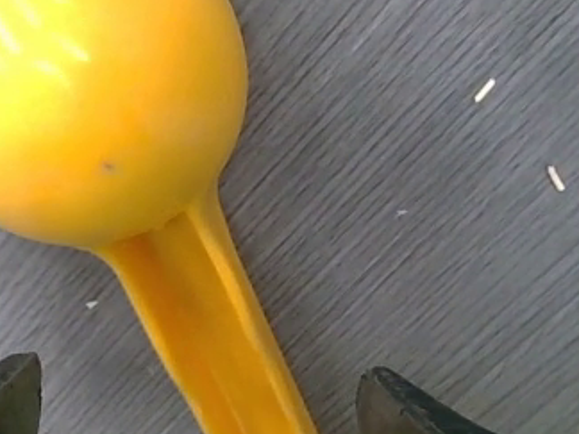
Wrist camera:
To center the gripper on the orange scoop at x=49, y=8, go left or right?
Left
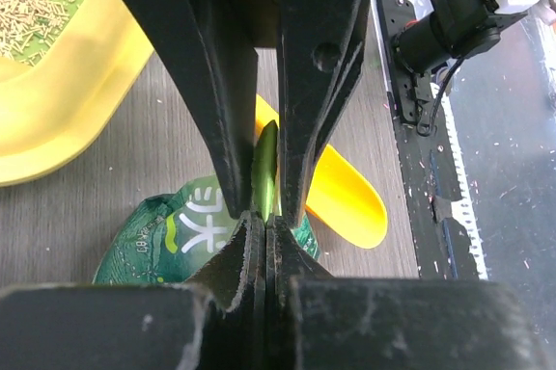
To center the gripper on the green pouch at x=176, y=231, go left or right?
Left
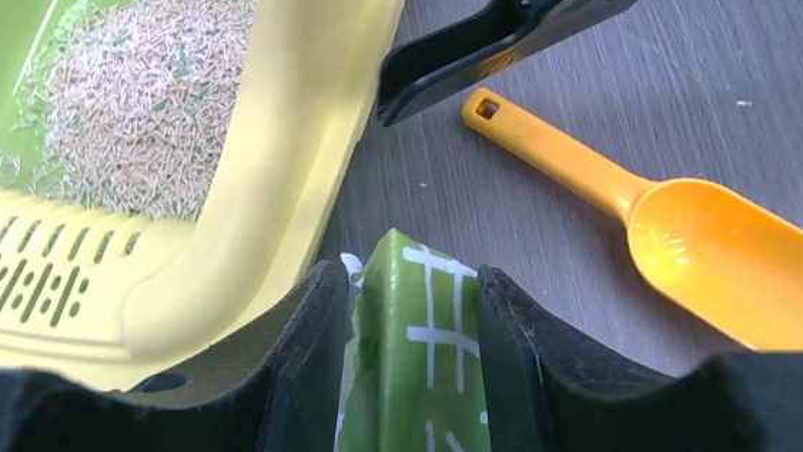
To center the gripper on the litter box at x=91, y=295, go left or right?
Left
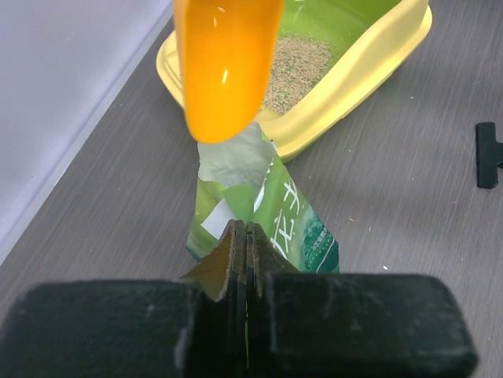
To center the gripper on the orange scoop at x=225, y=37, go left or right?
Left
